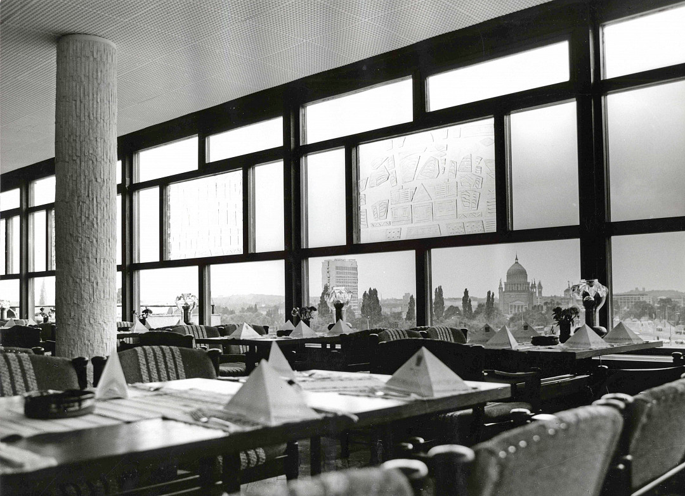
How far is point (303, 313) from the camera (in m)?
6.44
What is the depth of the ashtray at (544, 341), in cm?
409.8
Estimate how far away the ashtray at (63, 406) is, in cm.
158.6
